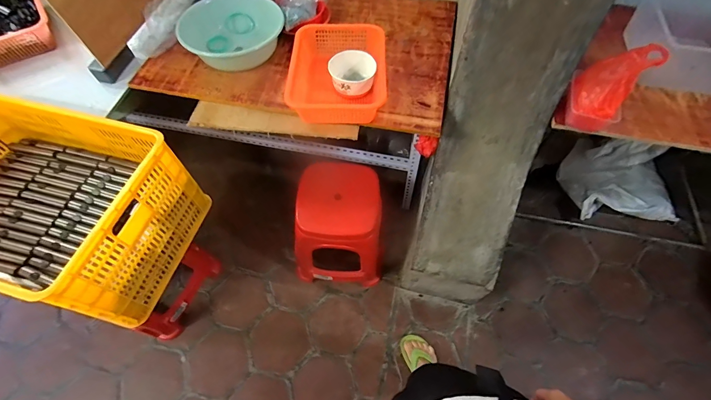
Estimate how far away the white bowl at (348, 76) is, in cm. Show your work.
Edges: (327, 69), (376, 69)
True size ≈ 13.9 cm
Size in the image = 376 - 327 = 49 px
Focal length ≈ 330 px
Distance from the camera = focal length · true size / size in the image = 330 · 13.9 / 49 = 93.6 cm
